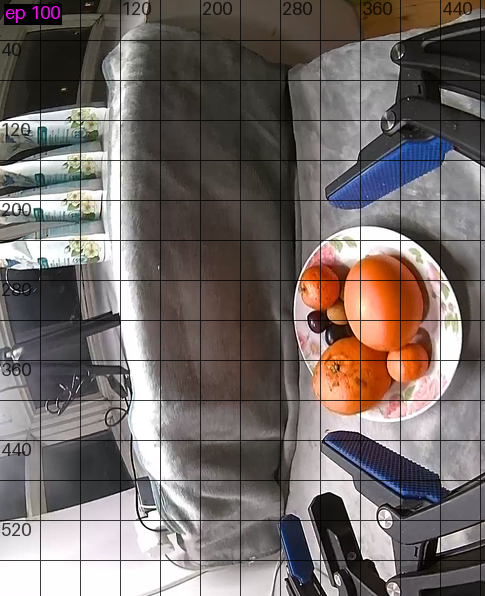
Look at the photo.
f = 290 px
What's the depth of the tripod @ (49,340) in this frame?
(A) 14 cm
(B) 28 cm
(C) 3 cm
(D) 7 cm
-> (B)
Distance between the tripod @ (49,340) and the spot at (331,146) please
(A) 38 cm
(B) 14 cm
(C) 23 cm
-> (A)
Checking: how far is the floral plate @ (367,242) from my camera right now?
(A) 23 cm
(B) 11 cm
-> (A)
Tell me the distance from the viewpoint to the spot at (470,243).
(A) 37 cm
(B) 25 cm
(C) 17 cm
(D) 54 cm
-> (C)
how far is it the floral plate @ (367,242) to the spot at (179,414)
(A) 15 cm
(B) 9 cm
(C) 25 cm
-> (C)
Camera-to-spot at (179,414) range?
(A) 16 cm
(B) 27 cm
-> (B)
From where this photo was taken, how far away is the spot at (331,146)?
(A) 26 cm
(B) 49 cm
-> (A)
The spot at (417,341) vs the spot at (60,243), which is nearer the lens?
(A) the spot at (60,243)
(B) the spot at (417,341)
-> (B)
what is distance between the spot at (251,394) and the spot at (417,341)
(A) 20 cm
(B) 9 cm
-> (A)
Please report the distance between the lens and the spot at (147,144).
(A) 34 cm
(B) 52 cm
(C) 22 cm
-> (C)
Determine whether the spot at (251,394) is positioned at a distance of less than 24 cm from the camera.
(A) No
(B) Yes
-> (A)
